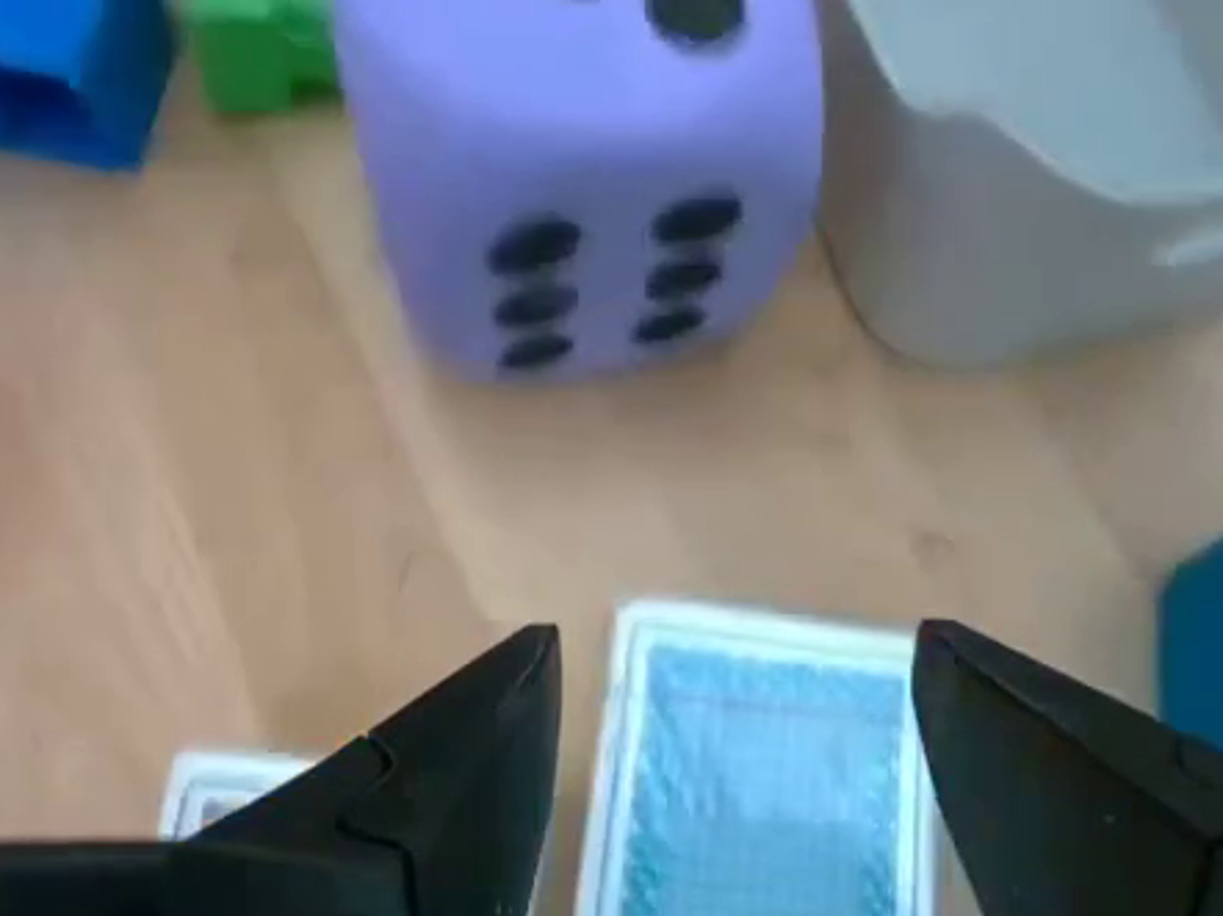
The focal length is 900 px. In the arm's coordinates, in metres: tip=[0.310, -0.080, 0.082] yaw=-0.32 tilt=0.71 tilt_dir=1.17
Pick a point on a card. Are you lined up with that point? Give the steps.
Card: at (762, 803)
Where the gripper would land, going straight down: (679, 717)
Error right in the picture ≈ 0.015 m
Error up in the picture ≈ -0.015 m
Picture right, in the arm's axes = (cos(yaw), sin(yaw)) = (cos(-0.32), sin(-0.32)) = (0.949, -0.315)
Picture up, in the arm's axes = (-sin(yaw), cos(yaw)) = (0.315, 0.949)
Move = error right × picture right + error up × picture up = 0.015 × (0.949, -0.315) + (-0.015) × (0.315, 0.949) = (0.010, -0.019) m
Goal = tip + move = (0.310, -0.080) + (0.010, -0.019) = (0.320, -0.099) m
Length of the move = √(0.010² + (-0.019)²) = 0.021 m
Lined up (within 0.02 m)? 0.021 ≥ 0.02, so no
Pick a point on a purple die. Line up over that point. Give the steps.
Purple die: at (585, 153)
Where the gripper would land, going straight down: (679, 717)
Error right in the picture ≈ -0.020 m
Error up in the picture ≈ 0.078 m
Picture right, in the arm's axes = (cos(yaw), sin(yaw)) = (cos(-0.32), sin(-0.32)) = (0.949, -0.315)
Picture up, in the arm's axes = (-sin(yaw), cos(yaw)) = (0.315, 0.949)
Move = error right × picture right + error up × picture up = -0.020 × (0.949, -0.315) + 0.078 × (0.315, 0.949) = (0.006, 0.080) m
Goal = tip + move = (0.310, -0.080) + (0.006, 0.080) = (0.316, 0.000) m
Length of the move = √(0.006² + 0.080²) = 0.080 m
Lined up to begin with (within 0.02 m)? 0.080 ≥ 0.02, so no
